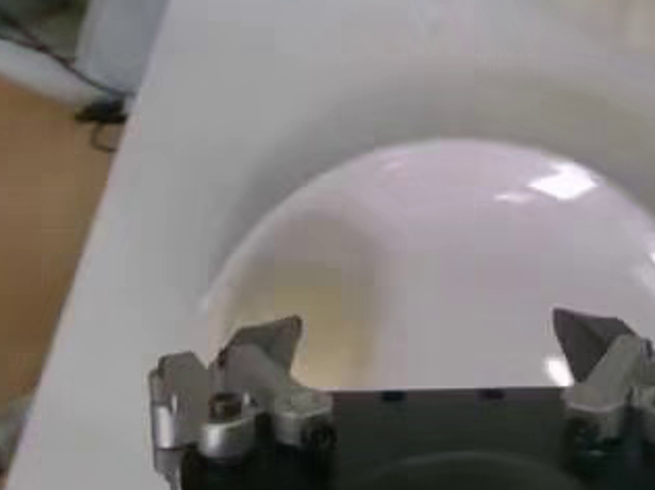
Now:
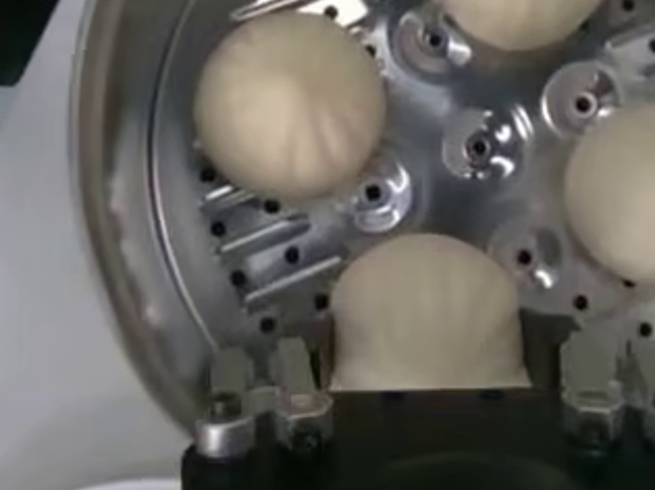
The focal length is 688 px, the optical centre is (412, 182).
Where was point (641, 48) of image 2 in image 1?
out of view
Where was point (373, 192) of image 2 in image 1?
out of view
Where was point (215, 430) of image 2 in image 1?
on the gripper
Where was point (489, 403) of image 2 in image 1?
on the gripper
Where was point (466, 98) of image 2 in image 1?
out of view
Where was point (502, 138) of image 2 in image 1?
out of view
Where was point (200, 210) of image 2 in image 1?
out of view
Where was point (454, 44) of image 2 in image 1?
out of view
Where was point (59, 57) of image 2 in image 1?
out of view
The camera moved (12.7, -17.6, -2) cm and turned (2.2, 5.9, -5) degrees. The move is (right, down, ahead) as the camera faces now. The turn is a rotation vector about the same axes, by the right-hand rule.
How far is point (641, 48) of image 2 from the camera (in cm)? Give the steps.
Match in image 1: out of view, so can't triangulate
Depth by eye: about 31.6 cm
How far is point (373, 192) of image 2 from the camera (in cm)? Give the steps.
Match in image 1: out of view, so can't triangulate
Depth by eye: about 29.9 cm
